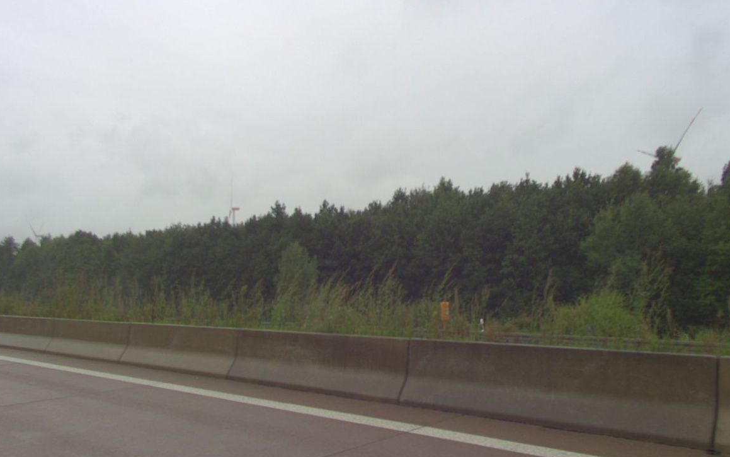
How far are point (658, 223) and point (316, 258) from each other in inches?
1521

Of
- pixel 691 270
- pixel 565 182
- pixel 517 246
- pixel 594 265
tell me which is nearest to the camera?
pixel 691 270

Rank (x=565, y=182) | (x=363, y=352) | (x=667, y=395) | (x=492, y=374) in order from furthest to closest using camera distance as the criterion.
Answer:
(x=565, y=182) > (x=363, y=352) > (x=492, y=374) > (x=667, y=395)

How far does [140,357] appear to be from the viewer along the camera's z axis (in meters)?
11.8

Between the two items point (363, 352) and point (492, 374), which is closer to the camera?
point (492, 374)

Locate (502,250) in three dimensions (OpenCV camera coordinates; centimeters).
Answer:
(1343, 216, 6134)

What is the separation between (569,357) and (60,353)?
38.5ft

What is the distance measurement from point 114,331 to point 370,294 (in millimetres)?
6434

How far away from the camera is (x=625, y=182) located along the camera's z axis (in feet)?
213

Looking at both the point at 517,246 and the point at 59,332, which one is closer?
the point at 59,332

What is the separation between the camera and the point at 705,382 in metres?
5.73

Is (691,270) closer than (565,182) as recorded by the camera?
Yes

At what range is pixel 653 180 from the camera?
2519 inches

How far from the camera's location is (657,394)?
19.4ft

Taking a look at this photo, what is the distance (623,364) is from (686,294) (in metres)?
46.4

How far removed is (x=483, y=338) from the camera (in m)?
8.34

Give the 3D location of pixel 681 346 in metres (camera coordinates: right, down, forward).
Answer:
(3.15, 1.14, 6.23)

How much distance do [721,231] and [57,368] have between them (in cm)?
4763

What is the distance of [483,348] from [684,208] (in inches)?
2060

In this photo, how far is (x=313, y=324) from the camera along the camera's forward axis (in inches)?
439

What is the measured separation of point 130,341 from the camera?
1225cm

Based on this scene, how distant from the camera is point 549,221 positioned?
6186cm

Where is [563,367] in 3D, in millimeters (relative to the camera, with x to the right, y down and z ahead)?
(2088, 1429, 6556)
